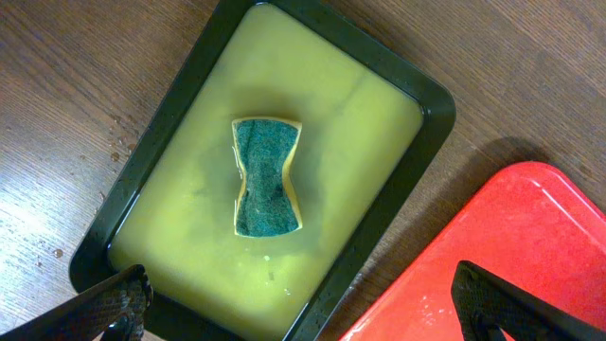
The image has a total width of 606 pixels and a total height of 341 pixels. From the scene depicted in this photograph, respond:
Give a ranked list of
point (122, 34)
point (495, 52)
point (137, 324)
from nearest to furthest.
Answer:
point (137, 324) → point (122, 34) → point (495, 52)

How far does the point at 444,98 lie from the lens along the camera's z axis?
22.8 centimetres

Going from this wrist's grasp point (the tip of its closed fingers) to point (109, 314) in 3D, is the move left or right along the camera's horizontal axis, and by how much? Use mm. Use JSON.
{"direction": "left", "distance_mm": 47}

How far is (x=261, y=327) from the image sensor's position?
0.274 m

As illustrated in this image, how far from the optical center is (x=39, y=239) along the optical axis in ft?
0.839

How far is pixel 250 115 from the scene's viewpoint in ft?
0.834

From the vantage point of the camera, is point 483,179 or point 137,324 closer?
point 137,324

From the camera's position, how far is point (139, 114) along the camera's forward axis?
251mm

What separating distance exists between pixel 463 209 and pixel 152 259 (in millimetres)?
276

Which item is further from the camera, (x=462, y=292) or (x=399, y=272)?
(x=399, y=272)

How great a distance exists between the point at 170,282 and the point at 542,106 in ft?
1.194

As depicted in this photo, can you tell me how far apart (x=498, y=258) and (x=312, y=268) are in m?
0.174

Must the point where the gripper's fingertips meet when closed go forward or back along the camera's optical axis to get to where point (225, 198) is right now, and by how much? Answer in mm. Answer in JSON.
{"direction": "forward", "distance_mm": 165}

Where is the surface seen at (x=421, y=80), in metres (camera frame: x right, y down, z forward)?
(0.088, -0.068, 0.228)

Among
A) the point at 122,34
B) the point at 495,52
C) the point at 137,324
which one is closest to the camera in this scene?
the point at 137,324

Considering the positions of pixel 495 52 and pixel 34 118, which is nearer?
pixel 34 118

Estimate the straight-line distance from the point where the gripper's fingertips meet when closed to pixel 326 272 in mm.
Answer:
188

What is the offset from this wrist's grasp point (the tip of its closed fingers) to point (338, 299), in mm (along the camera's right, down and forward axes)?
(30, 74, 162)

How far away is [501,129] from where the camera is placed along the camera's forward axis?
27.4 cm

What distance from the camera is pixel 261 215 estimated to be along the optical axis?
0.234m

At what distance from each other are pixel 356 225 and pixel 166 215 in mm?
163

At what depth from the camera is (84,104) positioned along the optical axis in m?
0.248

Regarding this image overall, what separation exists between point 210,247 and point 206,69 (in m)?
0.147

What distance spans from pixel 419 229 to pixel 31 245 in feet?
1.099

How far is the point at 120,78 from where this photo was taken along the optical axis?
24.8cm

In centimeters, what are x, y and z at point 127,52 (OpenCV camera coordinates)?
(-14.3, -9.6, 24.6)

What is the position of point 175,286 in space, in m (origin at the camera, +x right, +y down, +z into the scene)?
(-0.111, 0.100, 0.265)
